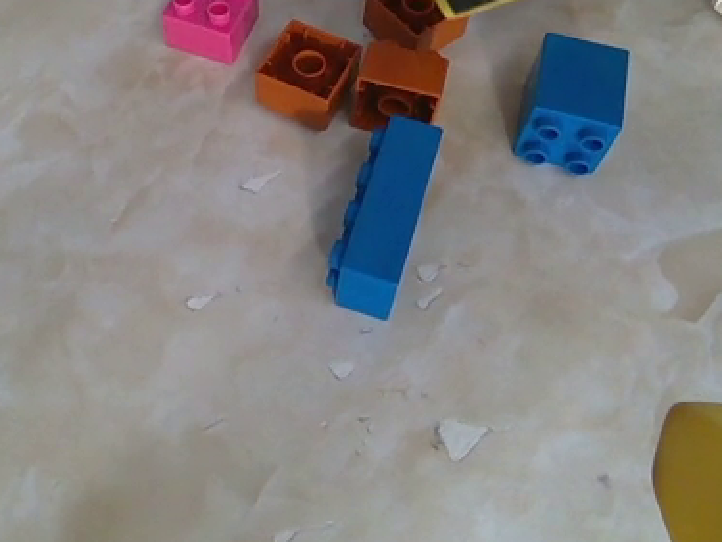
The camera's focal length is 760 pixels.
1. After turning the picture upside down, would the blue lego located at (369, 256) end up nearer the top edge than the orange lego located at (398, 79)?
yes
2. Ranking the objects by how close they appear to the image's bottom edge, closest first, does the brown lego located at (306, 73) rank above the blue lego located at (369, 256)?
no
